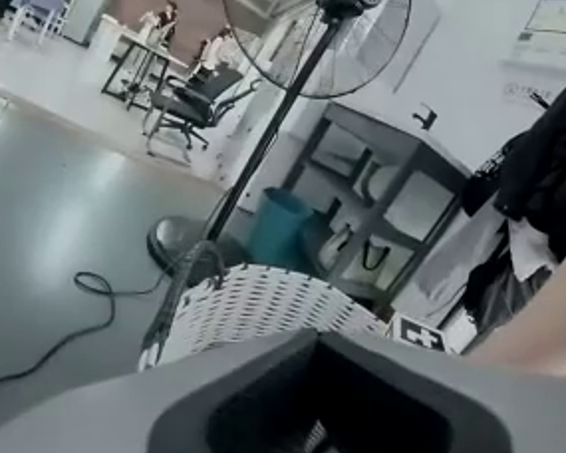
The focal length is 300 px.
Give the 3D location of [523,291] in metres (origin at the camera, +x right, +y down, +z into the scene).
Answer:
(0.669, 0.206, 0.700)

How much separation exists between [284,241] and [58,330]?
783 millimetres

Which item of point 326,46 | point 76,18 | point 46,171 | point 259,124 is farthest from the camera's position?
point 76,18

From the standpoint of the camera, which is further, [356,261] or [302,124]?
[302,124]

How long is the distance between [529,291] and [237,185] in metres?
0.957

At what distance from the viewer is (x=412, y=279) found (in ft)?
3.811

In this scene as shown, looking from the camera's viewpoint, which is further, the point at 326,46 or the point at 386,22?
the point at 386,22

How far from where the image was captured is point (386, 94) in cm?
153.4

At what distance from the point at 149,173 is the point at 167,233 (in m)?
0.554

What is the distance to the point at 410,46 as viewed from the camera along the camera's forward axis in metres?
1.471

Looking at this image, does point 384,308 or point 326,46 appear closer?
point 326,46

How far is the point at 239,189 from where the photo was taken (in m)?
0.997

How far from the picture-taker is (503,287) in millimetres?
710

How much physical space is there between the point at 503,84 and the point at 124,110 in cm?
333.8

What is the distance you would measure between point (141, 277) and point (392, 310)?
952mm

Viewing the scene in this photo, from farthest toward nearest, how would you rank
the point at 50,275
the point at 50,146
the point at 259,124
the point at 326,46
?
the point at 259,124, the point at 50,146, the point at 326,46, the point at 50,275

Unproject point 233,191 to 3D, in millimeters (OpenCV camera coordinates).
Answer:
(-168, -115, 1002)

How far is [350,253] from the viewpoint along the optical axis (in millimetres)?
975

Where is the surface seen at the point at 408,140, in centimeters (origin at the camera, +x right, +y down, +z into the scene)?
(38.8, -26.4, 85.3)

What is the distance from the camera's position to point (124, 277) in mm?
801

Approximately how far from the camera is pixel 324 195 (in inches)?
62.21

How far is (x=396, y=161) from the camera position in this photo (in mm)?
935

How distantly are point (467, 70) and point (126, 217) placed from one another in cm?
162.7
